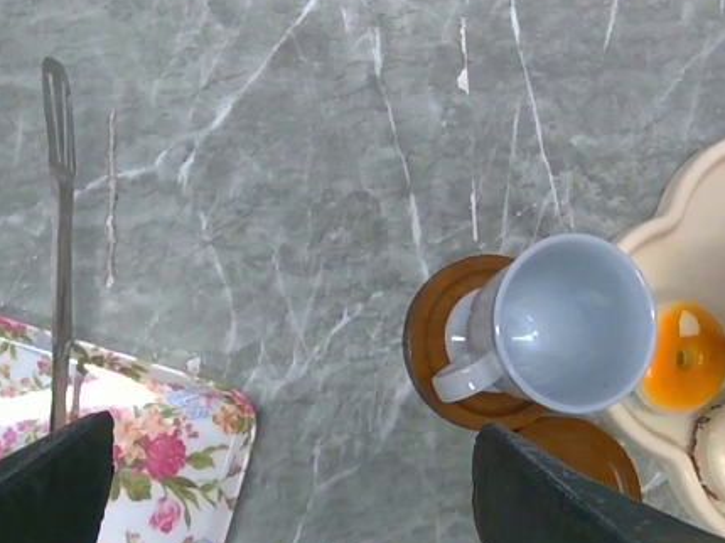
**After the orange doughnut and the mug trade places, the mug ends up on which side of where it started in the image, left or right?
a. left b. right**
b

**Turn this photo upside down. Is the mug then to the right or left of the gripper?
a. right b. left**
b

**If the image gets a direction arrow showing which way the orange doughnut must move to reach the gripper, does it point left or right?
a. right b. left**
b

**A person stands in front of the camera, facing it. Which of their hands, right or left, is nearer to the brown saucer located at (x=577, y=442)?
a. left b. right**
a

